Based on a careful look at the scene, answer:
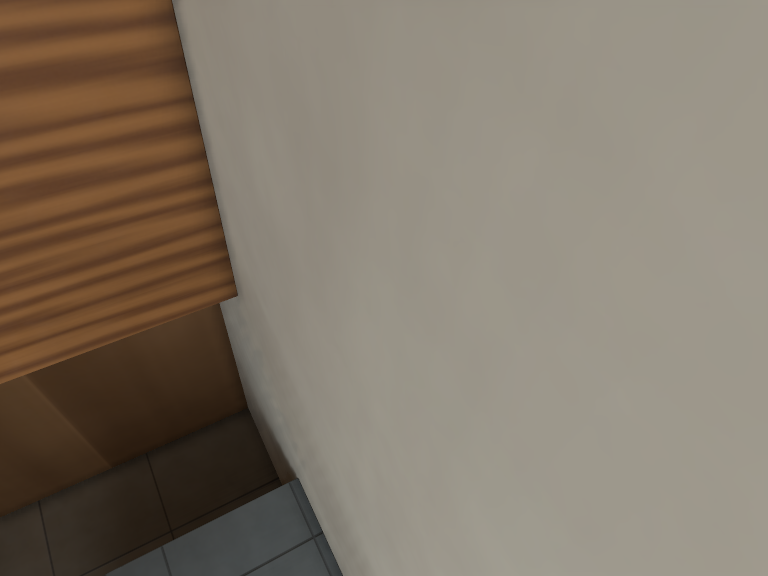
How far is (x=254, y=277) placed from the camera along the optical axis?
0.700 metres

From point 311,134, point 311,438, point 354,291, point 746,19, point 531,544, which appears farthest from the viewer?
point 311,438

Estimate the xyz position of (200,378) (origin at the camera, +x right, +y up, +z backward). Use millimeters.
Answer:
(-496, -245, -1545)

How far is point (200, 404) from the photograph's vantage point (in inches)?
65.01

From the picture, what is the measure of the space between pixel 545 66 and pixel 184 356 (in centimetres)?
141.5

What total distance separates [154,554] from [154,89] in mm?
836

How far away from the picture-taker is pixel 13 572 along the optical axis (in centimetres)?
150.3

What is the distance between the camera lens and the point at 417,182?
0.225 meters

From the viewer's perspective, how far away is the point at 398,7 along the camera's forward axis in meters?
0.192

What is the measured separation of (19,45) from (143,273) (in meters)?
0.343

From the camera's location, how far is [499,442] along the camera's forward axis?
0.798ft

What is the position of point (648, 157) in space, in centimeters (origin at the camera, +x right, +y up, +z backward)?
(5.7, 2.8, -12.4)

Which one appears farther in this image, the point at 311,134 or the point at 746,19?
the point at 311,134

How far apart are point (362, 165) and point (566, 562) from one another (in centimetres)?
19.1

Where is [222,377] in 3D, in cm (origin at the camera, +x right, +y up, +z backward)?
(-45.2, -25.0, -159.8)

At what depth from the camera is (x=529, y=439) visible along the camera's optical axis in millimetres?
218

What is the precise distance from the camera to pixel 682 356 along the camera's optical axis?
13.6 cm

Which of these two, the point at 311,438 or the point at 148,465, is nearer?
the point at 311,438

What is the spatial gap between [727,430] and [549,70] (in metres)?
0.095

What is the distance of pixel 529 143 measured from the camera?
157 millimetres

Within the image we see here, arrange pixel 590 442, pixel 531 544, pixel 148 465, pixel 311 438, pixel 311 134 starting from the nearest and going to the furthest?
pixel 590 442
pixel 531 544
pixel 311 134
pixel 311 438
pixel 148 465

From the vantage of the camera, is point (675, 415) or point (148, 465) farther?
point (148, 465)

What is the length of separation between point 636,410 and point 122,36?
0.564 metres
